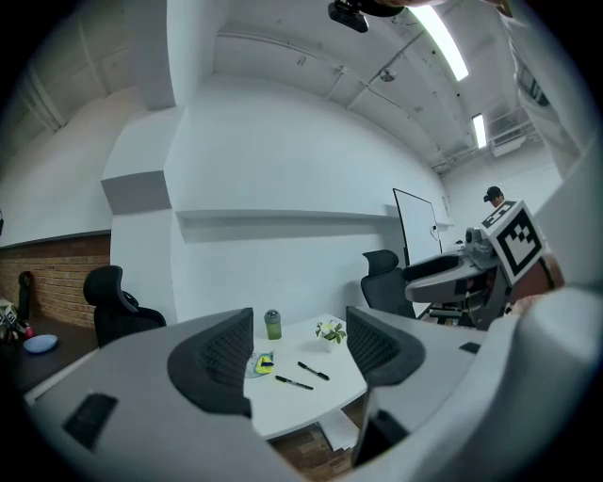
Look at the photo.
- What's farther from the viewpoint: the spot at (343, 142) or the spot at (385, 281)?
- The spot at (343, 142)
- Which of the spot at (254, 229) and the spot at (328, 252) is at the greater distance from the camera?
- The spot at (328, 252)
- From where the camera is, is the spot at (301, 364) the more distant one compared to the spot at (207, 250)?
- No
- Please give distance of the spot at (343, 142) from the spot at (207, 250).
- 154.7 cm
